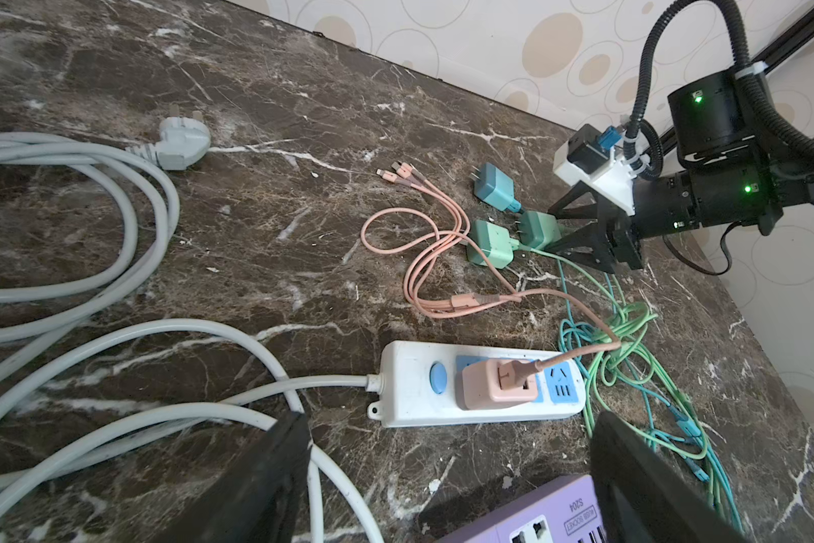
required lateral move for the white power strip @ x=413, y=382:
Left.
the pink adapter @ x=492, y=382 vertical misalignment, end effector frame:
Down 88mm.
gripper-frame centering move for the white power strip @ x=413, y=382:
Left 22mm; down 106mm.
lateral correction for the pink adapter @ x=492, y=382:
Right.
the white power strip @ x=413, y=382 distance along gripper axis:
112mm.
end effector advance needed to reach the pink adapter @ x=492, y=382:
95mm.
